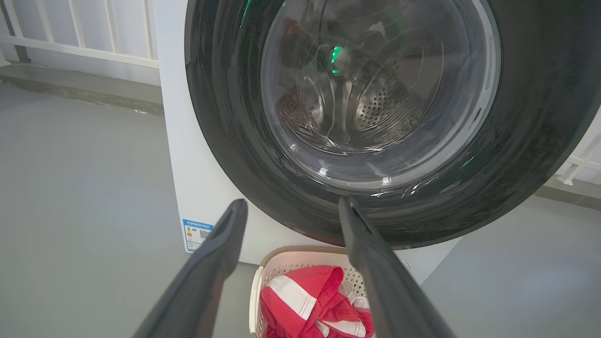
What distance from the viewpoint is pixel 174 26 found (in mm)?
284

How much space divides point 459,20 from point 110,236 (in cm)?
77.3

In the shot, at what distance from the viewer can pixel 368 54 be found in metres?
0.317

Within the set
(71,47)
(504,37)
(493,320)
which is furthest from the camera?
(71,47)

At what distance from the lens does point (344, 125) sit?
38.0cm

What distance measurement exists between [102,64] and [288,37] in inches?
48.44

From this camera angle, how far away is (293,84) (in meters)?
0.346

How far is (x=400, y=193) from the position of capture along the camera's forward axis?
14.42 inches

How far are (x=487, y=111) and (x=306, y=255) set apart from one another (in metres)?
0.386

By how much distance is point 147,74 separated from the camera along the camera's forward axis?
1.065 metres

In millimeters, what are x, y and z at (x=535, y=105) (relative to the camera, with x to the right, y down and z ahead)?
(291, -74, 270)

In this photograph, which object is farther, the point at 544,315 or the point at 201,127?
the point at 544,315

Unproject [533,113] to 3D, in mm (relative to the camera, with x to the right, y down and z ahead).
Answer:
(292, -64, 273)

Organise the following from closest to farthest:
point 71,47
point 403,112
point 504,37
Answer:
1. point 504,37
2. point 403,112
3. point 71,47

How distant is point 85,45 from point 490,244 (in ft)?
6.051

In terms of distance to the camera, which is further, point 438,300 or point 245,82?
point 438,300

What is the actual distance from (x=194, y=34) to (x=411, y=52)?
11.02 inches

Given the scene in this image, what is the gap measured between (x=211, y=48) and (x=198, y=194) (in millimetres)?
266

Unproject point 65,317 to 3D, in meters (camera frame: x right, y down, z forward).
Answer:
(-0.414, 0.269, 0.377)

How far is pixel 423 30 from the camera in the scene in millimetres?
289

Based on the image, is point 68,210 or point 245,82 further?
point 68,210

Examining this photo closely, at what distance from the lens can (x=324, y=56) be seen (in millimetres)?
325

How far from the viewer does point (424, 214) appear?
35.6cm
